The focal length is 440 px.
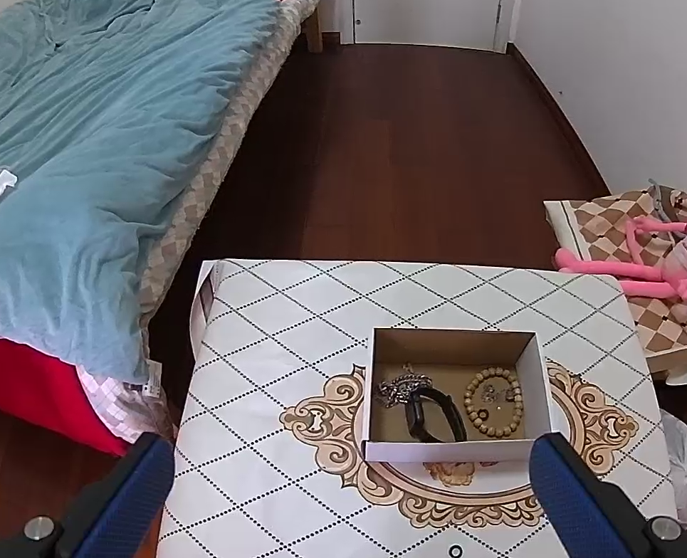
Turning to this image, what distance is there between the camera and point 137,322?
50.4cm

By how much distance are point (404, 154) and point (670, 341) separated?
108.3 centimetres

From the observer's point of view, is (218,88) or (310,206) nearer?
(218,88)

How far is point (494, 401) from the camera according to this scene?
45.6cm

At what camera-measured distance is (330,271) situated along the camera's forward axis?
58.6 centimetres

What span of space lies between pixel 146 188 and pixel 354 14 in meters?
2.067

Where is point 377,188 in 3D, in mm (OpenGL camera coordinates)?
(110, 295, -1397)

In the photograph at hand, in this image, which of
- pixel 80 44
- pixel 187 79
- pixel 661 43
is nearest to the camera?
pixel 187 79

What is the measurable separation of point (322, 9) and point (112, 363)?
7.436 ft

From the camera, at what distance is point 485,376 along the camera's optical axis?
0.472 meters

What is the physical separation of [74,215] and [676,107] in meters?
1.318

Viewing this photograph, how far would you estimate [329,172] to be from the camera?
146.0cm

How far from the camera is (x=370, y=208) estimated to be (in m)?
1.338

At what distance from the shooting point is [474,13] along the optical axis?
203.2 centimetres

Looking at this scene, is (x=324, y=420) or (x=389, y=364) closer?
(x=324, y=420)

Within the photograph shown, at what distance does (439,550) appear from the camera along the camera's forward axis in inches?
14.13

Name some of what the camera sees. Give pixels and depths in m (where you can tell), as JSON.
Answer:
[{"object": "wooden bead bracelet", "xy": [493, 402]}, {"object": "silver chain", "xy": [397, 388]}, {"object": "small white cardboard box", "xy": [542, 374], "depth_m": 0.403}, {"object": "blue quilt", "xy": [47, 160]}, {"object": "small black ring", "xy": [454, 553]}, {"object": "black band", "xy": [435, 416]}]

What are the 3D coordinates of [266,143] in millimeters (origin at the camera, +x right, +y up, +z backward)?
(-291, 518, -1593)
